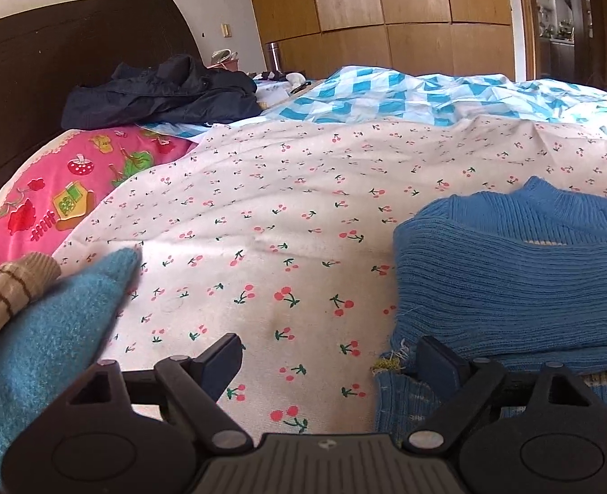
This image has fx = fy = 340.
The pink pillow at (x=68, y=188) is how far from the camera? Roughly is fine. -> About 41cm.
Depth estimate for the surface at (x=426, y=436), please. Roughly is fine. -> About 6cm.
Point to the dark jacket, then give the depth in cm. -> (x=162, y=93), 60cm
